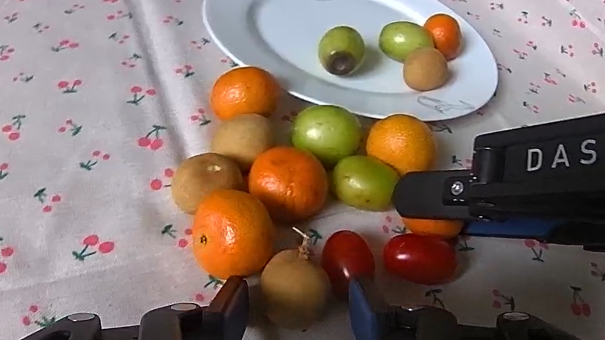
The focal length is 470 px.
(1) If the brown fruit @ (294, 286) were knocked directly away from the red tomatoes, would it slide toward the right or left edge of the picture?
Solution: left
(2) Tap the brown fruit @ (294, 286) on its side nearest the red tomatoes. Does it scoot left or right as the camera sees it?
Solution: left
